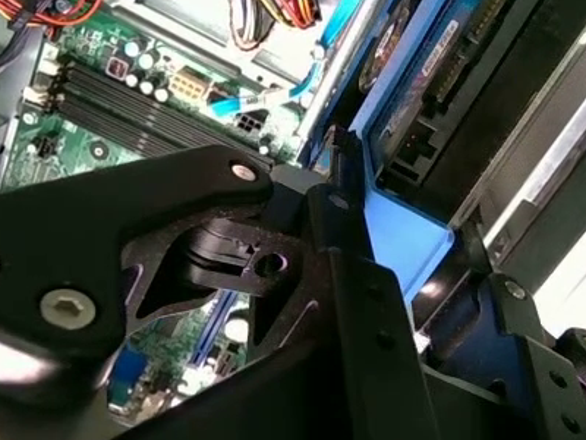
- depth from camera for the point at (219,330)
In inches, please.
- I'd estimate 16.8 inches.
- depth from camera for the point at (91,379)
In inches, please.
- I'd estimate 2.7 inches.
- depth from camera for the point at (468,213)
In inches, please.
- I'd estimate 5.9 inches.
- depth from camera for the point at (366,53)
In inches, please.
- I'd estimate 7.9 inches.
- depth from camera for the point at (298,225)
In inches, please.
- I'd estimate 4.5 inches.
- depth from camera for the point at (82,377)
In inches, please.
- I'd estimate 2.6 inches.
